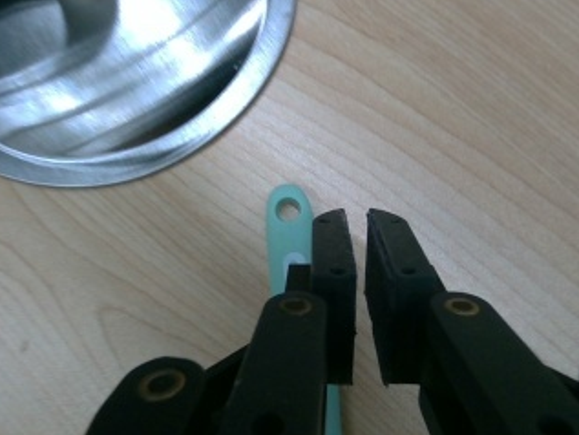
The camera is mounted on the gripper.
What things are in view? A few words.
Metal dish, teal handle, black gripper, wooden surface
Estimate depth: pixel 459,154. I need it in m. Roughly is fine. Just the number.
0.13
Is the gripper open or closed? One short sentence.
The gripper is slightly open, with a narrow gap between its fingers.
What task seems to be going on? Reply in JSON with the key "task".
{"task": "reaching toward a teal-handled object on a table"}
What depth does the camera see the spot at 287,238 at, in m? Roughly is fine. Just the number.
0.13
